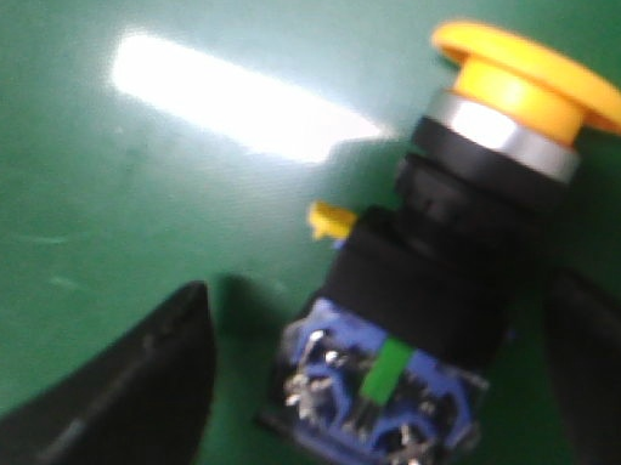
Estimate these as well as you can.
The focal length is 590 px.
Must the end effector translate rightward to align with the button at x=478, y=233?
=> Yes
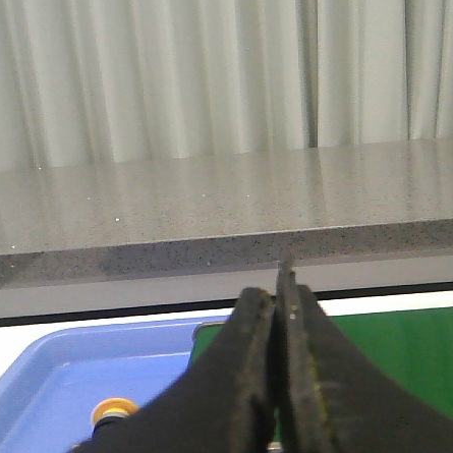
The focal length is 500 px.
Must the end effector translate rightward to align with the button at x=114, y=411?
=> No
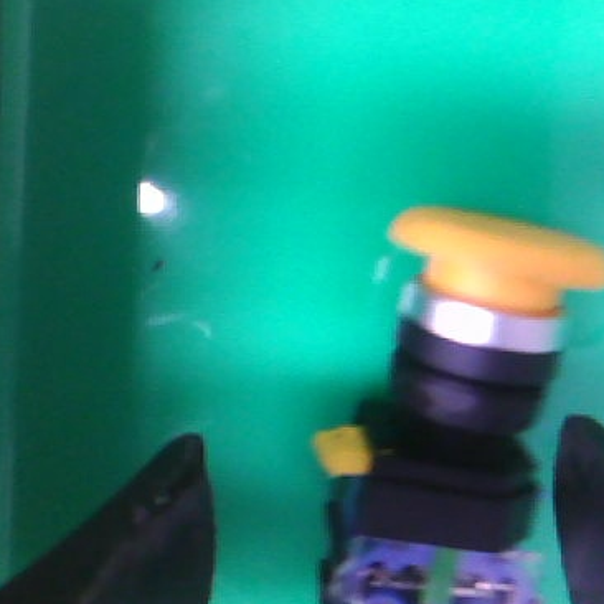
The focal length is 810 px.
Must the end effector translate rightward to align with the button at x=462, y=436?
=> Yes
